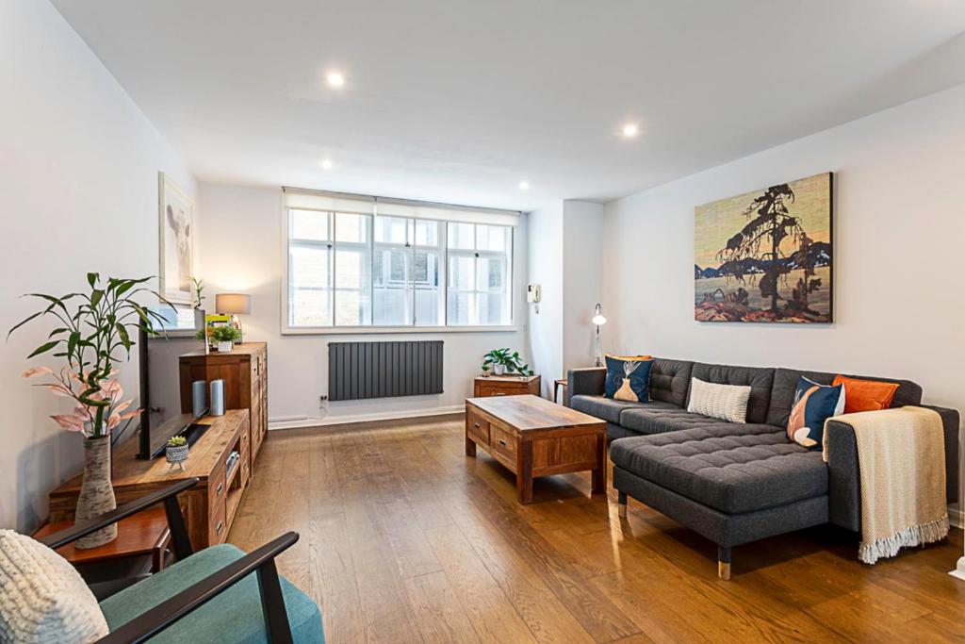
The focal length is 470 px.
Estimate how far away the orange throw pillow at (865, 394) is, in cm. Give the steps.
Opposite edges: (832, 383), (895, 392)
True span ~ 38.3 cm
Span in pixels = sqrt((895 - 832)**2 + (392 - 383)**2) = 64 px
Distance from the camera = focal length * true span / span in pixels = 470 * 38.3 / 64 = 281.3 cm
